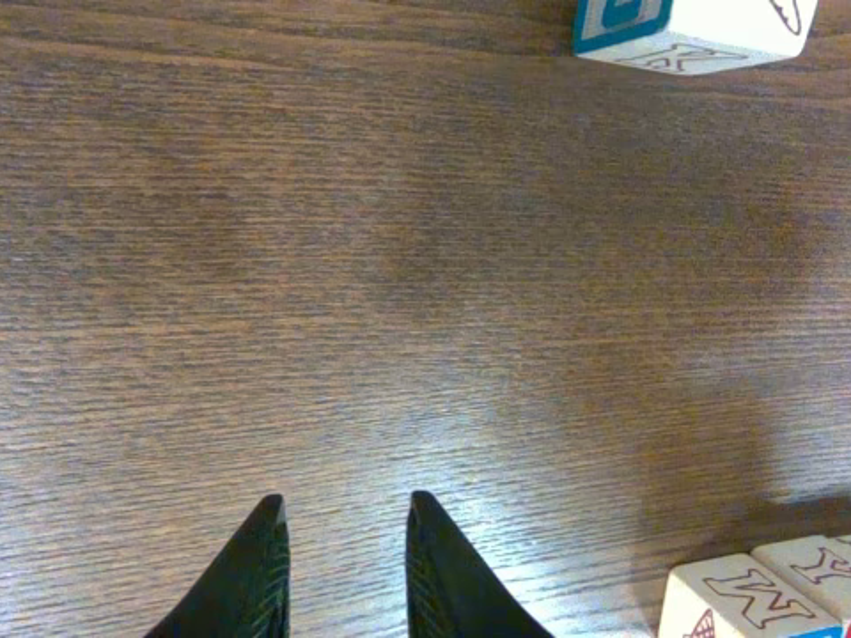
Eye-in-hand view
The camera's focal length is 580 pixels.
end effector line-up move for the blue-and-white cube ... right 2 inches; up 3 inches
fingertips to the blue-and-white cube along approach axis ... 2 inches
